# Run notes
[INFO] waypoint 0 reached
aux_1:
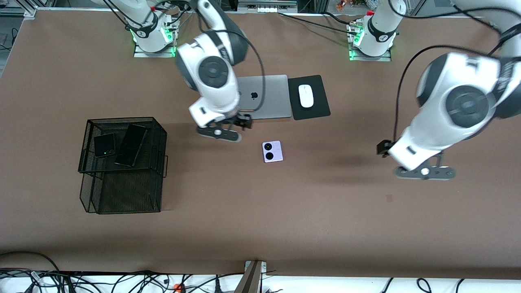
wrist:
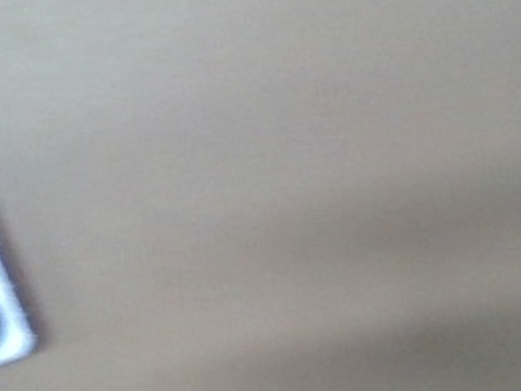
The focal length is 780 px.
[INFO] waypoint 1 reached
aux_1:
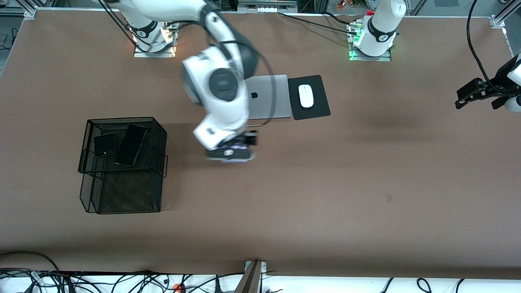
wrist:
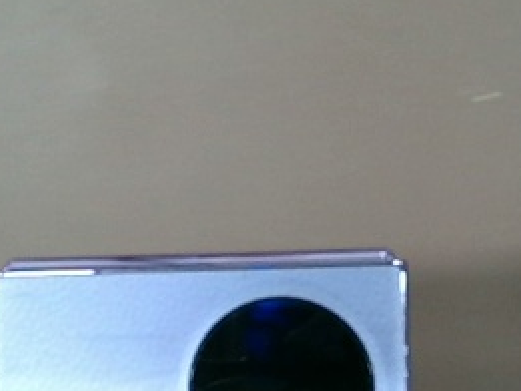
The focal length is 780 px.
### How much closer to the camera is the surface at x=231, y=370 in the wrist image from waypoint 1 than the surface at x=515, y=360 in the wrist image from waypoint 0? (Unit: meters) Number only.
0.222

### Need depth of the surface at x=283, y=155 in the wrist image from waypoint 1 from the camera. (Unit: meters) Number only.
0.391

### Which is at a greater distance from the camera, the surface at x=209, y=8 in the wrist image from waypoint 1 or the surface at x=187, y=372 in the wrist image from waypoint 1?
surface at x=209, y=8 in the wrist image from waypoint 1

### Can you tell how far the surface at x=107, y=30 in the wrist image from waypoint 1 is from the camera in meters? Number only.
0.385

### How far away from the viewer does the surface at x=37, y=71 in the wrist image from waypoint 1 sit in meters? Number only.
0.385

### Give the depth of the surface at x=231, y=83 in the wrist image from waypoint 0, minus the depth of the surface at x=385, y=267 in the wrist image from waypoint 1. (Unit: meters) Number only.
0.204

